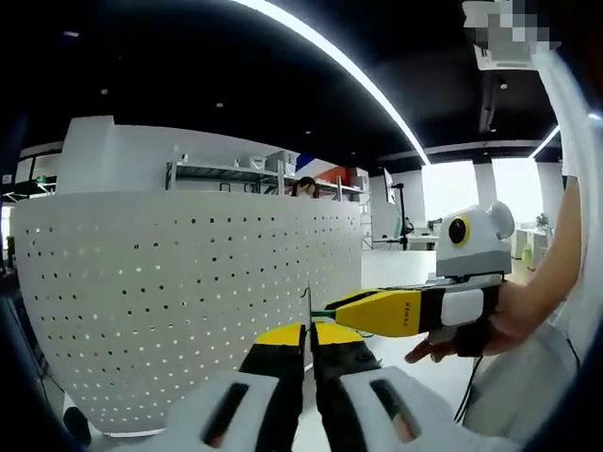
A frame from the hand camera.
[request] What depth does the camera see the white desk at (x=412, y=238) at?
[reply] I'd say 129.0 in.
